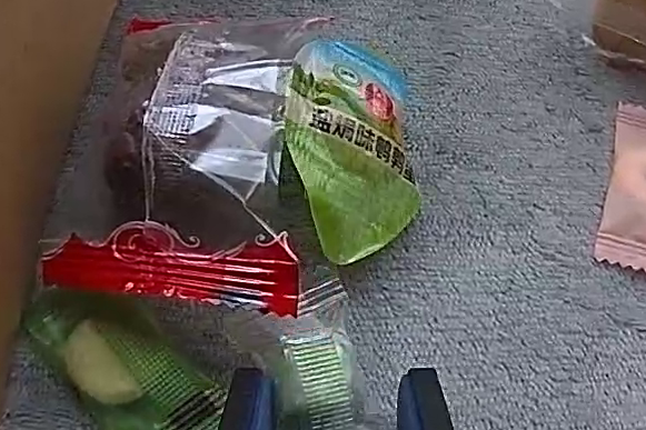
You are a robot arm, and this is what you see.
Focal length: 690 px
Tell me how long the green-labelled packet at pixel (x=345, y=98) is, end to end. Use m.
0.047 meters
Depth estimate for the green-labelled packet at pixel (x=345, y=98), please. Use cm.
13.9 centimeters
